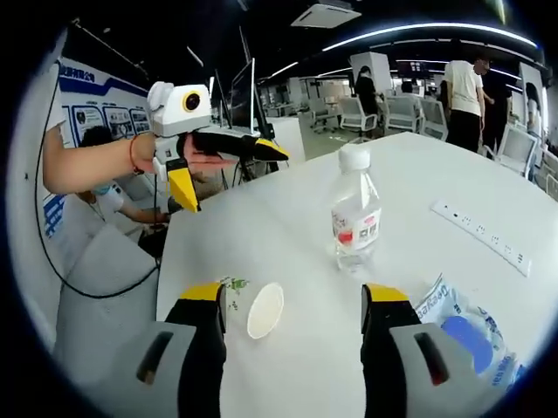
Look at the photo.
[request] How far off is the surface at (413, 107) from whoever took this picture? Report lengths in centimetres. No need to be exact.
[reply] 180 centimetres
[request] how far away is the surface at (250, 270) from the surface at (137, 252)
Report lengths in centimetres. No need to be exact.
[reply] 26 centimetres
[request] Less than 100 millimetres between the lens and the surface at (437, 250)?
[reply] no
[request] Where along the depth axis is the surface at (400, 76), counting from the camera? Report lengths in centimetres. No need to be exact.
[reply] 215 centimetres
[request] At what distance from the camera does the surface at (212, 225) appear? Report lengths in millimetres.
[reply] 436 millimetres
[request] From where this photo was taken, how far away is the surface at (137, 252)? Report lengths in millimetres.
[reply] 302 millimetres
